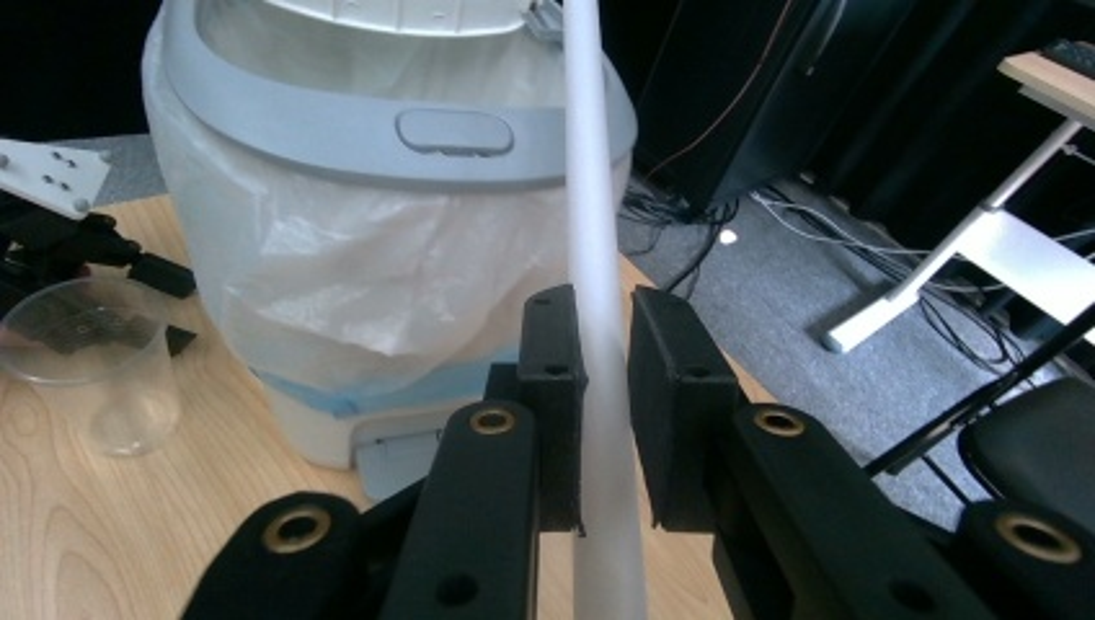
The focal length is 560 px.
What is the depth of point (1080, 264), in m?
1.333
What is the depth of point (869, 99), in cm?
182.8
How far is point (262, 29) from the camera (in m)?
0.292
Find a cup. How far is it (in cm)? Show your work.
Location: (86, 329)
Edge pixels: (73, 279), (101, 450)
Size in the image = √((101 − 73)² + (450 − 279)²) = 173 px
Physical size ≈ 9.9 cm
Depth = focal length × physical size ÷ size in the image = 560 × 9.9 ÷ 173 = 32.0 cm
